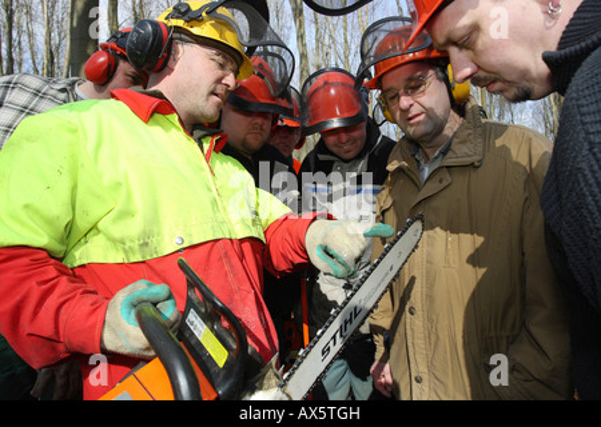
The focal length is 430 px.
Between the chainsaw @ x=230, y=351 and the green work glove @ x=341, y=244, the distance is 367 mm.
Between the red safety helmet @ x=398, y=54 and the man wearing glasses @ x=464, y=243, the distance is 549 mm.
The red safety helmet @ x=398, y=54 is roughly 260 mm across.
